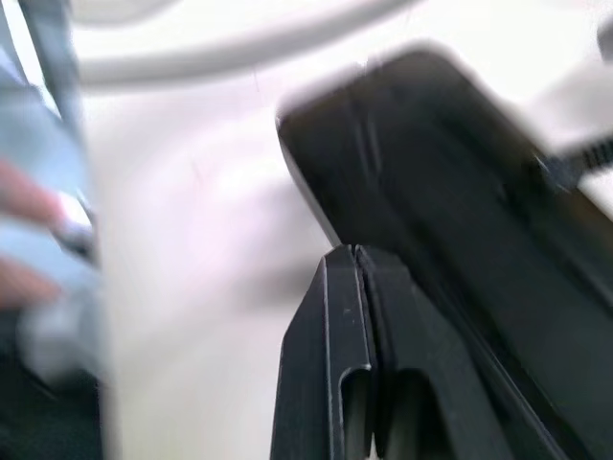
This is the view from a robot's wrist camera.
Operator: Checking: how far is the point at [290, 335] from my camera right now, in inches? Reply in plain English.
Robot: The depth is 2.5 inches.
Operator: Checking: how far is the point at [371, 433] from my camera right now, in inches? Reply in plain English.
Robot: The depth is 2.4 inches.
Operator: Checking: how far is the point at [469, 369] from my camera right now, in inches? Reply in plain English.
Robot: The depth is 2.3 inches.
Operator: Checking: how far is the point at [302, 321] from my camera right now, in inches? Reply in plain English.
Robot: The depth is 2.6 inches.
Operator: Checking: how far is the point at [293, 394] from my camera right now, in inches? Reply in plain English.
Robot: The depth is 2.2 inches.
Operator: Checking: how far is the point at [384, 266] from my camera right now, in inches? Reply in plain English.
Robot: The depth is 3.0 inches.
Operator: Range to the point at [379, 294], in inches? Reply in plain English.
Robot: It's about 2.7 inches away.
